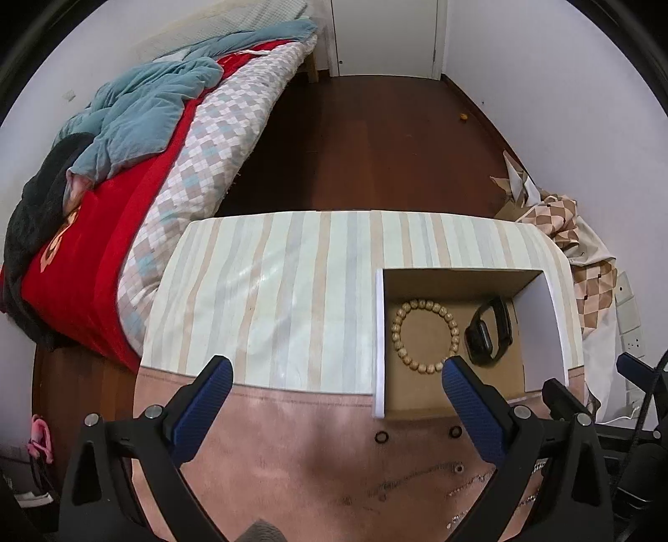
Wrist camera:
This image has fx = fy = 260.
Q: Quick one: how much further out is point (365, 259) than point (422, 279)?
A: 73 millimetres
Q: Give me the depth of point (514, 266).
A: 274 millimetres
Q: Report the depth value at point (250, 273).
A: 298 millimetres
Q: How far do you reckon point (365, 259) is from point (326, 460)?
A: 222 millimetres
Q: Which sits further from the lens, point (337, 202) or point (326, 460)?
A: point (337, 202)
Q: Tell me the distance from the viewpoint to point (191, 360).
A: 254 millimetres
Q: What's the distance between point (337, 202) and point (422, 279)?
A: 769 millimetres
